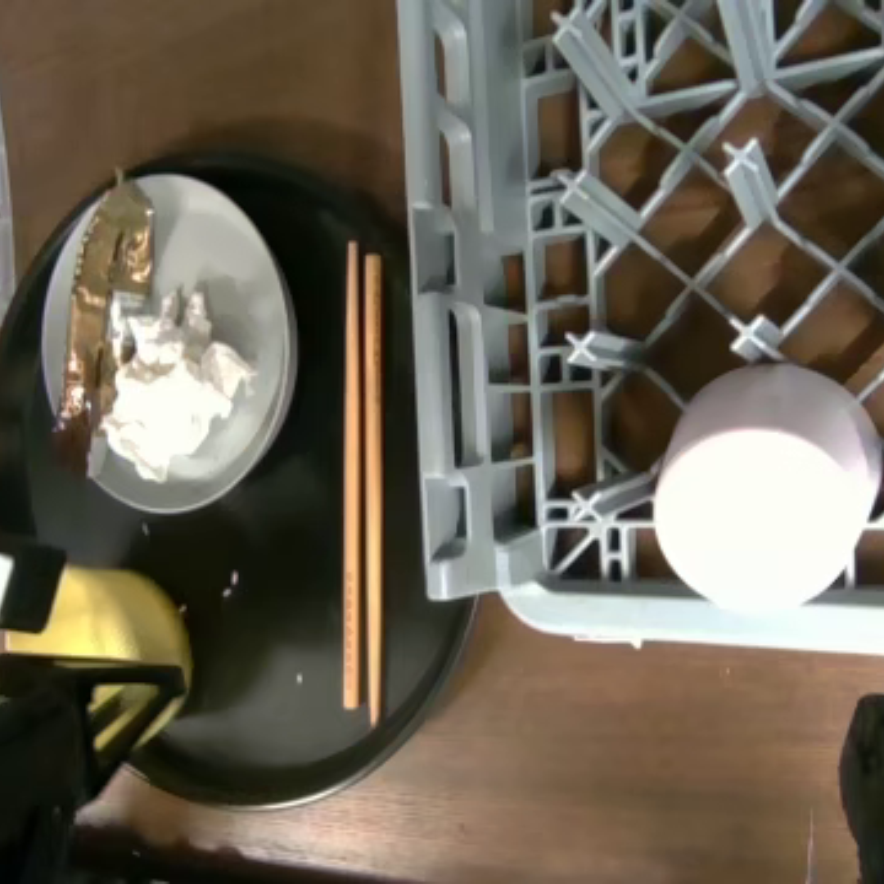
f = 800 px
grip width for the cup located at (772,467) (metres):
0.059
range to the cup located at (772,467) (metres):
0.228
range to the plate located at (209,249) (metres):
0.445
